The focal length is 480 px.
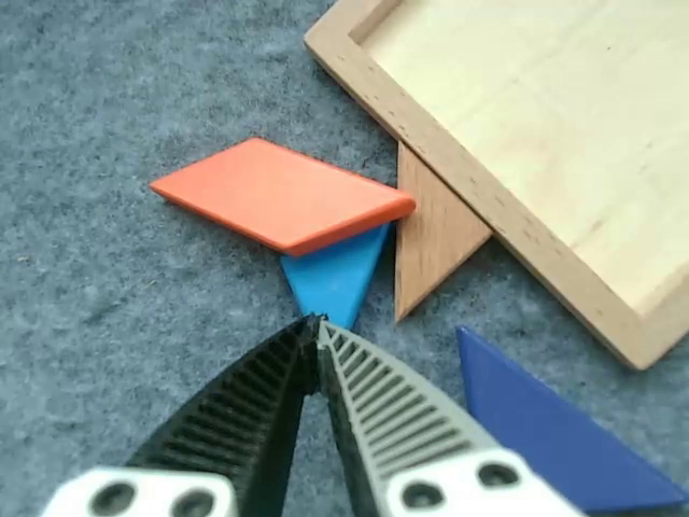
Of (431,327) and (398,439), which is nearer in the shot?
(398,439)

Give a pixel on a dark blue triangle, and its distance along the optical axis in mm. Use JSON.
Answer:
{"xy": [549, 436], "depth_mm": 111}

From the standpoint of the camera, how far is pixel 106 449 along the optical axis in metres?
0.14

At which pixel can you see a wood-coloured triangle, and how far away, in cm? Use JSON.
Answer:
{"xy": [431, 231], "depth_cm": 12.0}

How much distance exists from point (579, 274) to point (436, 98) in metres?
0.06

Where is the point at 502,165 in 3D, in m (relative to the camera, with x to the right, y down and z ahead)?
(0.041, -0.024, 0.125)

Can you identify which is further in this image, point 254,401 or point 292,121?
point 292,121

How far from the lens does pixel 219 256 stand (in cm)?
13.9

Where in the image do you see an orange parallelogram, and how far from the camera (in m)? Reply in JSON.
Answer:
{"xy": [282, 194], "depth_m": 0.122}

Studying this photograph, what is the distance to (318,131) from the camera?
13.7 cm

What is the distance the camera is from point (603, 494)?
0.11 metres

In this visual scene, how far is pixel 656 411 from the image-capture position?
0.389ft

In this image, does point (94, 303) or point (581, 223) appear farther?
point (94, 303)

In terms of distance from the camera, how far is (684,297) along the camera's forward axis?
114 mm

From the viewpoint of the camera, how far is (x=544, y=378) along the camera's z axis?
0.12 m

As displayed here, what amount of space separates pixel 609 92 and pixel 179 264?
0.12 meters

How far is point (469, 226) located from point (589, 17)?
6.3 cm

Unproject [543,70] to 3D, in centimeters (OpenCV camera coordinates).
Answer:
(5.1, -4.8, 12.6)

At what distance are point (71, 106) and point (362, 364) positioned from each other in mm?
120

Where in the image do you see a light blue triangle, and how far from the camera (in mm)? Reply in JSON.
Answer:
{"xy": [336, 275], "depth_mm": 126}

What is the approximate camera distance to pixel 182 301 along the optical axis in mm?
139
